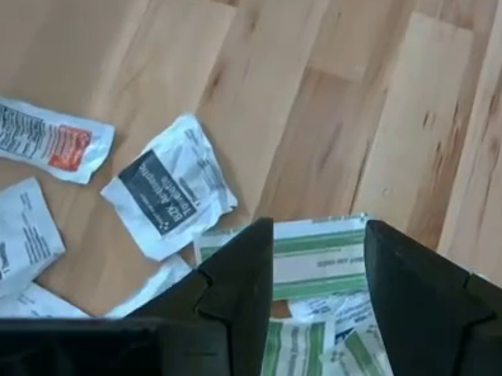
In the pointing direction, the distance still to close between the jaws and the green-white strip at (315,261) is 0.069 m.
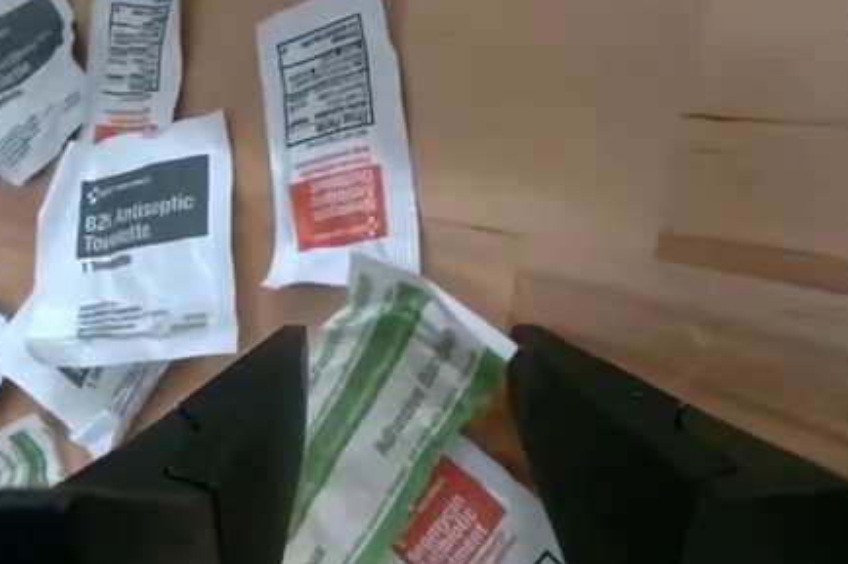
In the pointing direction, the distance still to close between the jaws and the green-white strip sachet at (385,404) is 0.006 m.
